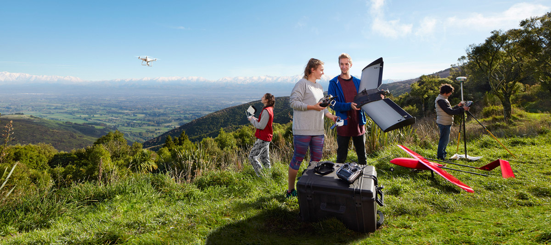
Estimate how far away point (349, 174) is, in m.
2.07
